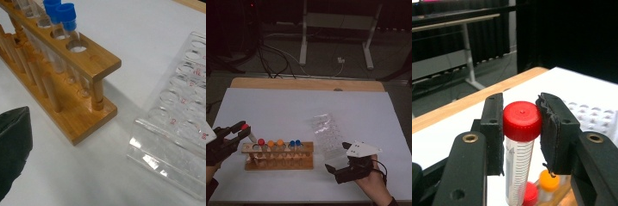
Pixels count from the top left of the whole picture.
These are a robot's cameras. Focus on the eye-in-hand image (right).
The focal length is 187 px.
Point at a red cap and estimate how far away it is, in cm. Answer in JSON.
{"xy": [521, 120], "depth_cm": 9.1}
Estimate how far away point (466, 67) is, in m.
2.539
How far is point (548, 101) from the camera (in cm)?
9.3
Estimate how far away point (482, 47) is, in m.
2.544
